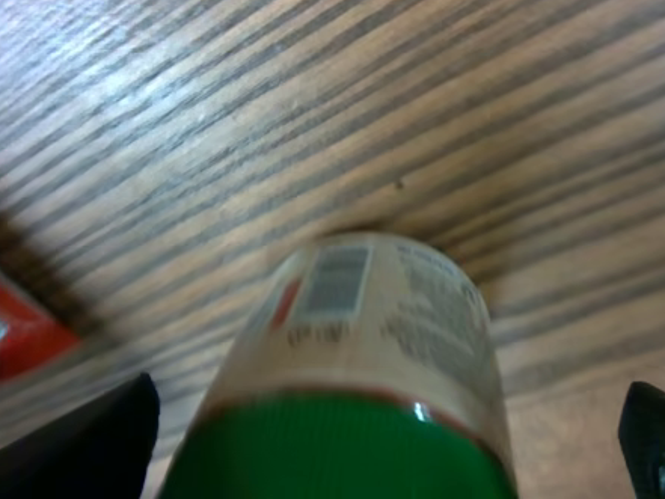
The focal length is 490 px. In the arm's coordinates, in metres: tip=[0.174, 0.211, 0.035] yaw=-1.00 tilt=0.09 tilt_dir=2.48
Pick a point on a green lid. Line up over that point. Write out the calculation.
Green lid: at (318, 445)
Spot straight below the gripper: (404, 270)
Gap right in the image ≈ -0.007 m
Gap up in the image ≈ 0.014 m (measured in the arm's xy plane; from this camera angle, the point appears below the landing spot)
Image right, in the arm's axes = (cos(yaw), sin(yaw)) = (cos(-1.00), sin(-1.00)) = (0.540, -0.841)
Image up, in the arm's axes = (-sin(yaw), cos(yaw)) = (0.841, 0.540)
Move = gap right · image right + gap up · image up = -0.007 · (0.540, -0.841) + 0.014 · (0.841, 0.540) = (0.008, 0.013) m
New position = tip + move = (0.174, 0.211) + (0.008, 0.013) = (0.182, 0.224) m
Distance to move = √(0.008² + 0.013²) = 0.015 m
Lined up to begin with (within 0.02 m)? 0.015 < 0.02, so yes
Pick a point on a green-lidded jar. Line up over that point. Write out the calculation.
Green-lidded jar: at (352, 409)
Spot straight below the gripper: (404, 270)
Gap right in the image ≈ -0.004 m
Gap up in the image ≈ 0.016 m (measured in the arm's xy plane; from this camera angle, the point appears below the landing spot)
Image right, in the arm's axes = (cos(yaw), sin(yaw)) = (cos(-1.00), sin(-1.00)) = (0.540, -0.841)
Image up, in the arm's axes = (-sin(yaw), cos(yaw)) = (0.841, 0.540)
Move = gap right · image right + gap up · image up = -0.004 · (0.540, -0.841) + 0.016 · (0.841, 0.540) = (0.011, 0.012) m
New position = tip + move = (0.174, 0.211) + (0.011, 0.012) = (0.185, 0.223) m
Distance to move = √(0.011² + 0.012²) = 0.016 m
Lined up to begin with (within 0.02 m)? 0.016 < 0.02, so yes
